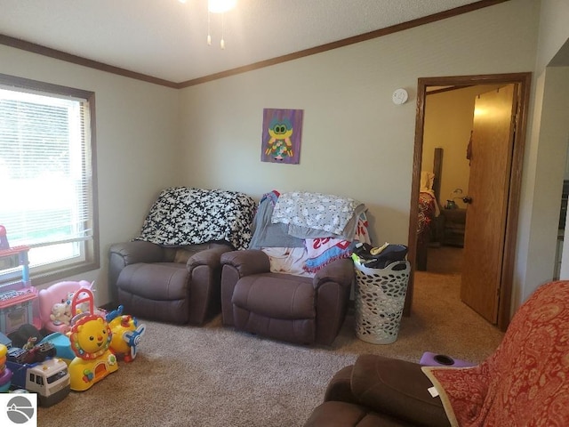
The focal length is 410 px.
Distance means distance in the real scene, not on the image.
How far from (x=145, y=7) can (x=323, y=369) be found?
8.45ft

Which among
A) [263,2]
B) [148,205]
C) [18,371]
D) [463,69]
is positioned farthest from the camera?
[148,205]

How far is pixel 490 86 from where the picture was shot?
17.4 feet

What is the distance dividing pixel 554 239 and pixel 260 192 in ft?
8.11

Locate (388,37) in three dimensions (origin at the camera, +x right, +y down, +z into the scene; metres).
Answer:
(0.88, -1.50, 3.47)

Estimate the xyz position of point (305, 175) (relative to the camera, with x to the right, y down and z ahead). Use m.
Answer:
(0.20, -0.36, 3.85)

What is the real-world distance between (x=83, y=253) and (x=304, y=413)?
235 cm

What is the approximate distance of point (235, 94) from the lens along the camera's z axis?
13.3 feet

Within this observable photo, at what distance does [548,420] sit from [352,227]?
2.47 metres

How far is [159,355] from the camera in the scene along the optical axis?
9.02 ft

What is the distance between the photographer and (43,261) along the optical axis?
3.15 metres

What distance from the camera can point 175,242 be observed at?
3709 mm

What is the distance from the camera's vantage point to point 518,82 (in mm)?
3170

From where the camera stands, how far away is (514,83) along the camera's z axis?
321 cm

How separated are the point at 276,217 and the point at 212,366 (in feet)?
4.63

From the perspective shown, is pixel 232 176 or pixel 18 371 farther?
pixel 232 176

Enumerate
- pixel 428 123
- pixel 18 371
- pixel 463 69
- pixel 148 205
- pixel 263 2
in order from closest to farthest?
pixel 18 371 → pixel 263 2 → pixel 463 69 → pixel 148 205 → pixel 428 123

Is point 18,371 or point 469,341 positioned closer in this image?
point 18,371

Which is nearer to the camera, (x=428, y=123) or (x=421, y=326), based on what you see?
(x=421, y=326)

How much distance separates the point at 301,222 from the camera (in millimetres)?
3496

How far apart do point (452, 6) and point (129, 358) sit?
11.5 feet

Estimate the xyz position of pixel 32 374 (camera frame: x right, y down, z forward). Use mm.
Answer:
(-1362, 872, 2195)

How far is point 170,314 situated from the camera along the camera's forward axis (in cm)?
319
